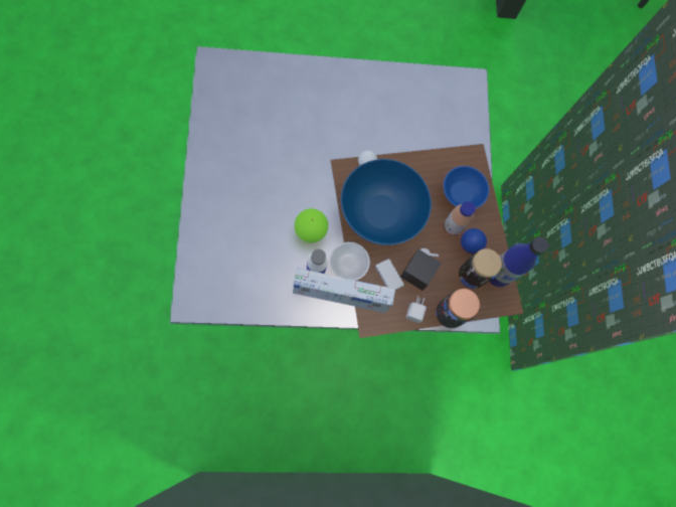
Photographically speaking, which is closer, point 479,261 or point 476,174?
point 479,261

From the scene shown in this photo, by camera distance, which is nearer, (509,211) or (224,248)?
(224,248)

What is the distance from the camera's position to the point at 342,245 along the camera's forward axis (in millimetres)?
1320

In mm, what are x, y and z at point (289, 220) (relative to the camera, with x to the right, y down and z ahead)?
(-107, -72, 1350)

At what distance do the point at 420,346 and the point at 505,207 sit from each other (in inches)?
23.20

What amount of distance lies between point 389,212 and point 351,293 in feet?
0.792

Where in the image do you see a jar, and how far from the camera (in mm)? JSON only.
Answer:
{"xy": [458, 308], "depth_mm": 1210}

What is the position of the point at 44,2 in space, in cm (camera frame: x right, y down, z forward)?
(-107.3, -92.0, 228.1)

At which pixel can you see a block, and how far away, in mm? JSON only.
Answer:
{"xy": [389, 275], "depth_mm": 1316}

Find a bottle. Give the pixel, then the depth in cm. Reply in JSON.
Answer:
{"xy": [317, 262], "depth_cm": 121.6}

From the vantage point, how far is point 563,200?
1707mm

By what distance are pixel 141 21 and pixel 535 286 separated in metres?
1.699

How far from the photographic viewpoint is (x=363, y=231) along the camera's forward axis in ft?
4.376

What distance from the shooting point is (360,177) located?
53.11 inches

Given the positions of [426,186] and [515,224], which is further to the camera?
[515,224]

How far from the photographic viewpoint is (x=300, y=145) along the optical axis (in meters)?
1.401

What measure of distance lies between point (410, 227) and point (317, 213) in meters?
0.210

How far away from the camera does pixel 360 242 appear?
53.07 inches

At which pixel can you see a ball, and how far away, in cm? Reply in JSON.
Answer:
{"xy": [473, 240], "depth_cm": 131.4}

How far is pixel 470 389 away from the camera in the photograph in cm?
202.8

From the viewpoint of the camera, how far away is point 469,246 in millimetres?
1320
